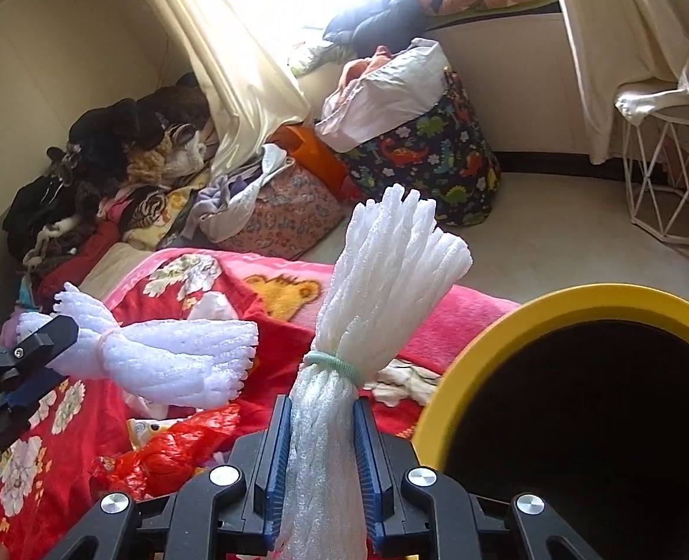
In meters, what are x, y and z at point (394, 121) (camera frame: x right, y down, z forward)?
(0.148, -0.466, 0.980)

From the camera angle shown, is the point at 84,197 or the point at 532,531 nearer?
the point at 532,531

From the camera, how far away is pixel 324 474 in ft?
0.319

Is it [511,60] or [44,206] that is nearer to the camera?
[511,60]

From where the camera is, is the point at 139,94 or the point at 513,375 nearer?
the point at 513,375

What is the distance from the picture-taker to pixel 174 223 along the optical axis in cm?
157.4

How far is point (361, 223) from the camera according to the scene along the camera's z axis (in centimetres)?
13.8

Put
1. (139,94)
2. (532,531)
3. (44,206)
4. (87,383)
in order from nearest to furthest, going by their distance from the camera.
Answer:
(532,531) < (87,383) < (44,206) < (139,94)

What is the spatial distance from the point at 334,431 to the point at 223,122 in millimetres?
1834

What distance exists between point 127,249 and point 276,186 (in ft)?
2.181

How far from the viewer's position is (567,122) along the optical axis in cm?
102.4

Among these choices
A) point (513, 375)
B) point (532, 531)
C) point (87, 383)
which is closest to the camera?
point (532, 531)

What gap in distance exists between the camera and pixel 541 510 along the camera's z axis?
0.059 meters

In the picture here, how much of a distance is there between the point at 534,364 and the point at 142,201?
1.757 m

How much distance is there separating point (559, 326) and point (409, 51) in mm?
1076

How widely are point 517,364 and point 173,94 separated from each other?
2050 mm

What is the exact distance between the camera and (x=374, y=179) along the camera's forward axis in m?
1.203

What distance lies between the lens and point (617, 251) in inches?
33.46

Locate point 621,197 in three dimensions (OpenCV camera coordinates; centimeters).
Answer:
(98.3, -32.2, 97.3)

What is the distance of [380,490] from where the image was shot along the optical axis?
2.84 inches

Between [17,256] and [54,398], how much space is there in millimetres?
1322

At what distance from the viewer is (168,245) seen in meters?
1.524

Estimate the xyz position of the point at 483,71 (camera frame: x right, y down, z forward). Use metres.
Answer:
(0.510, -0.765, 1.081)
